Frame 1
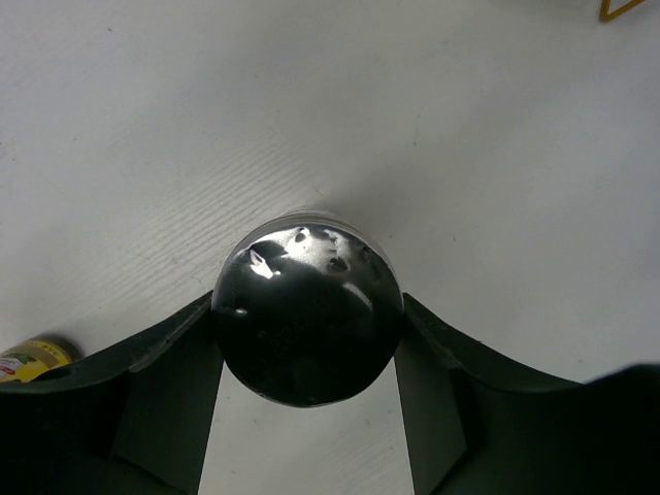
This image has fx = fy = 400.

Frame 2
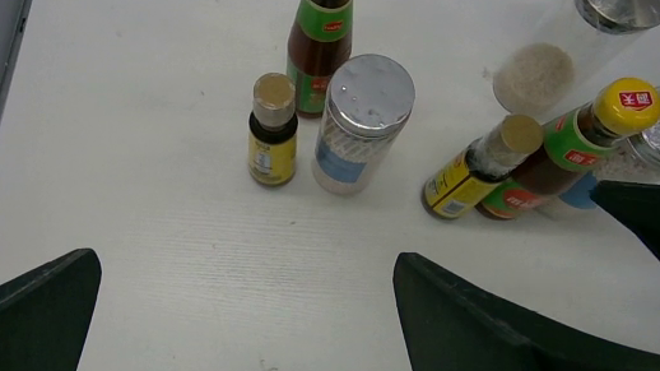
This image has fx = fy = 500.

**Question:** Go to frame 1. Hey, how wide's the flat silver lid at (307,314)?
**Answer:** About 2.2 in across.

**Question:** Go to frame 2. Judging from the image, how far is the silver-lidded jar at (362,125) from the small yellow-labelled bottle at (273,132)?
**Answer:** approx 2.7 in

